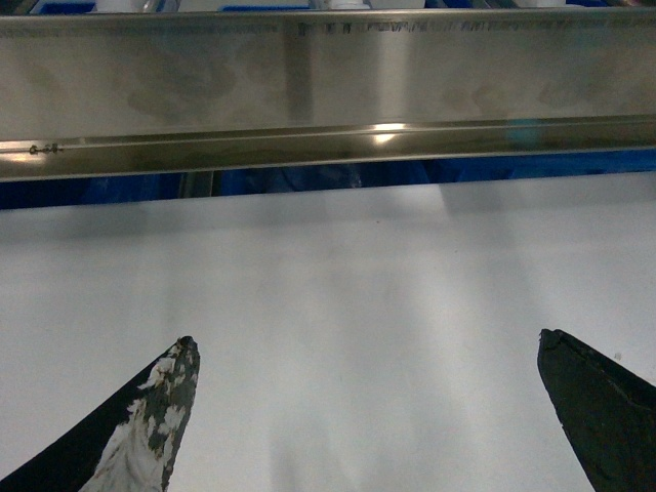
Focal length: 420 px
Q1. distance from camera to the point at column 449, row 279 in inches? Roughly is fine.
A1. ~13 in

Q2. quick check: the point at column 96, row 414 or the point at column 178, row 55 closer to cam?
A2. The point at column 96, row 414

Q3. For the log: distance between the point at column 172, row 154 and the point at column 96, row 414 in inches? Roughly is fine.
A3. ~9 in

